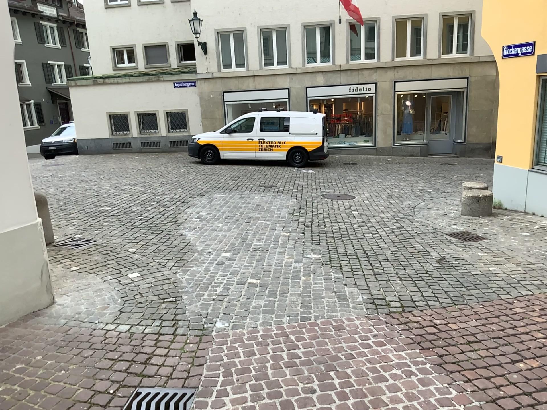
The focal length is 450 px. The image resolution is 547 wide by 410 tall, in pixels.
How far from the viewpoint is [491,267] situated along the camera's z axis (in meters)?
4.89

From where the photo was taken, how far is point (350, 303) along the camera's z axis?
401cm

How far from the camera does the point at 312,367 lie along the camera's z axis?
294 cm

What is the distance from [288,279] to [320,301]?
56 centimetres

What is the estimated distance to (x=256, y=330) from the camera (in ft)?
11.5

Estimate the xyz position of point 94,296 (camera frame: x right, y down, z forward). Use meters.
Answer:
(-1.56, 0.82, 4.07)

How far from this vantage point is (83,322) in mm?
3588

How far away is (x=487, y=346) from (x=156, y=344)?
7.73 ft

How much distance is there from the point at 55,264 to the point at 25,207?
1.34 meters

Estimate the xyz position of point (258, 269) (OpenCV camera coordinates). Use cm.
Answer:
(-11, 68, 482)

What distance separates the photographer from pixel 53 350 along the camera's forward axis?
10.4ft

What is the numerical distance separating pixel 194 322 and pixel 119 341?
23.3 inches

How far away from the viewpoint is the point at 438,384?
8.97ft

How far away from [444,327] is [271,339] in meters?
1.35

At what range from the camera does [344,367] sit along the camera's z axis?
293 cm

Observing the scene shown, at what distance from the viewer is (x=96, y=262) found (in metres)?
4.93

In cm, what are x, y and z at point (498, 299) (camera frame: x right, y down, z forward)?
(206, 84, 409)
